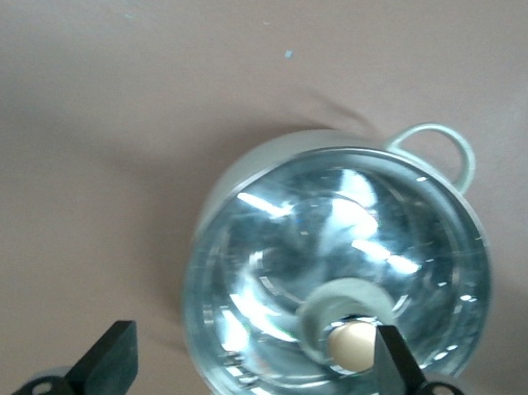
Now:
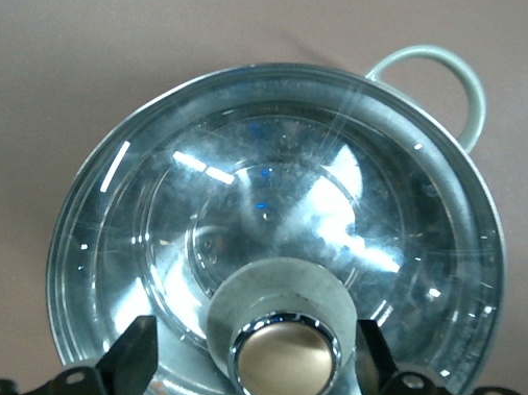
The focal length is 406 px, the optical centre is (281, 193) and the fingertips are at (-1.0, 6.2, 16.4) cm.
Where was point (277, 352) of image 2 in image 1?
[352, 339]
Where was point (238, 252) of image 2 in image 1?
[293, 265]
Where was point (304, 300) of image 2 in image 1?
[362, 305]
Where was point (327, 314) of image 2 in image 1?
[376, 312]
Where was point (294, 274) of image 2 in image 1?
[354, 289]
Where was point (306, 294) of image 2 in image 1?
[362, 301]
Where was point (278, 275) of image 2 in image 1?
[343, 291]
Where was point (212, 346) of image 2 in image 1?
[304, 339]
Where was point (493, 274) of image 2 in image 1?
[484, 269]
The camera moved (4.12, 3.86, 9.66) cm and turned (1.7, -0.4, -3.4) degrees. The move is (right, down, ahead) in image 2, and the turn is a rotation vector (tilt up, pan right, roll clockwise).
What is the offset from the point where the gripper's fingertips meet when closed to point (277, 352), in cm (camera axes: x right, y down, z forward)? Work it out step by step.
In image 1: (352, 339)
Lens distortion: small
Without the rotation = (352, 339) rotated by (-1.7, 0.4, 3.4) degrees = (346, 357)
Parallax in x = 346 - 277 = 69 px
Pixels from centre = 346 - 281 = 65 px
Depth = (focal length · move right - pixels from centre · move ahead) / parallax = (406 · 4.12 - 65 · 9.66) / 69 = (1672.72 - 627.9) / 69 = 1044.82 / 69 = 15.1 cm
Right of the camera = (x - centre x) · depth / focal length = (277 - 281) · 15.1 / 406 = -0.1 cm
Down from the camera = (y - centre y) · depth / focal length = (352 - 193) · 15.1 / 406 = 5.9 cm
From the fingertips = (right, down, depth) - fingertips = (-0.1, 5.9, 15.1) - (-1.0, 6.2, 16.4) = (0.9, -0.3, -1.3) cm
Between the fingers? yes
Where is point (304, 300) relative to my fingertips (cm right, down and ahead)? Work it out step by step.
In image 1: (362, 305)
Lens distortion: small
Without the rotation = (362, 305) rotated by (-1.7, 0.4, 3.4) degrees = (358, 323)
Parallax in x = 358 - 304 = 54 px
Pixels from centre = 358 - 281 = 77 px
Depth = (focal length · move right - pixels from centre · move ahead) / parallax = (406 · 4.12 - 77 · 9.66) / 54 = (1672.72 - 743.82) / 54 = 928.9 / 54 = 17.2 cm
Right of the camera = (x - centre x) · depth / focal length = (304 - 281) · 17.2 / 406 = 1.0 cm
Down from the camera = (y - centre y) · depth / focal length = (300 - 193) · 17.2 / 406 = 4.5 cm
From the fingertips = (right, down, depth) - fingertips = (1.0, 4.5, 17.2) - (-1.0, 6.2, 16.4) = (2.0, -1.7, 0.8) cm
Between the fingers? maybe
